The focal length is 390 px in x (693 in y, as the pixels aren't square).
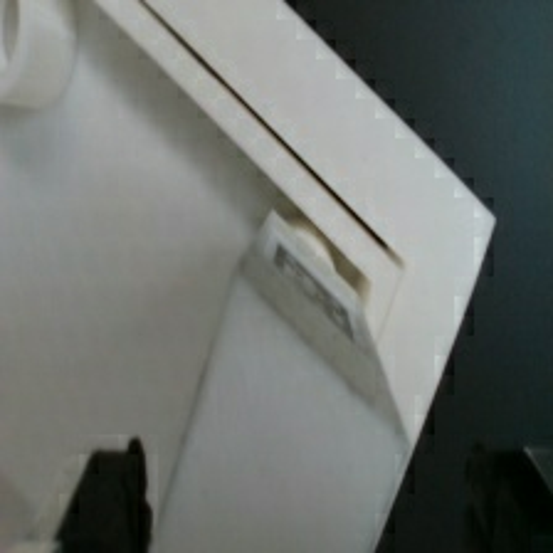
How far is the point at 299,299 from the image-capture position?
0.075 metres

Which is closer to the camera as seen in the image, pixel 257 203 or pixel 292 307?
pixel 292 307

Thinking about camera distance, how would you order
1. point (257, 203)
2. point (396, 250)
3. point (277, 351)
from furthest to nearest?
point (257, 203), point (396, 250), point (277, 351)

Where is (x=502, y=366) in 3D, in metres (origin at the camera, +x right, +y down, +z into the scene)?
(0.087, 0.021, 0.153)

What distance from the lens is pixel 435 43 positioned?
0.143 metres

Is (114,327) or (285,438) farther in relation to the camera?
(114,327)

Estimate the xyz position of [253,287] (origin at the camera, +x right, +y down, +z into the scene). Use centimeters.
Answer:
(-0.4, 0.1, 6.0)

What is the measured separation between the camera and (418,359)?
126mm

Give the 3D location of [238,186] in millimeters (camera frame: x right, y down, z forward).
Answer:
(-16, -19, 151)

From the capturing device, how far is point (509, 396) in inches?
6.05

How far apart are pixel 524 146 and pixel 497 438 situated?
0.211 feet

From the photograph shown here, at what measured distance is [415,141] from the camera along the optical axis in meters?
0.121

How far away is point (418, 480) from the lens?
0.159 m

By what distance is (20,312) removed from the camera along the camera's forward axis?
16.1 cm

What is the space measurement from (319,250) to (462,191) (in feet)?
0.149

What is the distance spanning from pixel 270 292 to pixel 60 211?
127 mm

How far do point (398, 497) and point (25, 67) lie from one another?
6.43 inches

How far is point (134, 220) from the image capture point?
0.508 ft

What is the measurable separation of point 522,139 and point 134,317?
154 millimetres

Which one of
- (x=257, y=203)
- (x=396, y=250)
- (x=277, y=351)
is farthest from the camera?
(x=257, y=203)

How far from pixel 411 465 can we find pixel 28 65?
16.3cm

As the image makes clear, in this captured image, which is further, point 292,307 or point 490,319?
point 490,319

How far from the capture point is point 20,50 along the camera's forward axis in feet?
0.414
